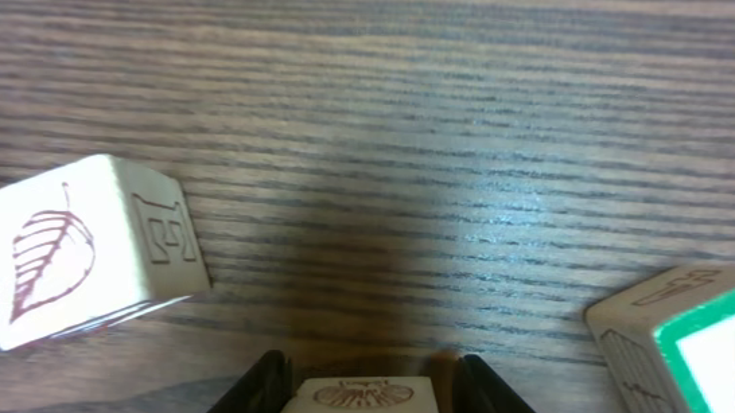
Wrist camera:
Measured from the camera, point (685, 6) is 4.4 in away.
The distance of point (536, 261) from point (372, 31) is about 2.9 in.
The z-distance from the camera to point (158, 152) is 4.6 in.
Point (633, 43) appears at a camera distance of 4.4 in.
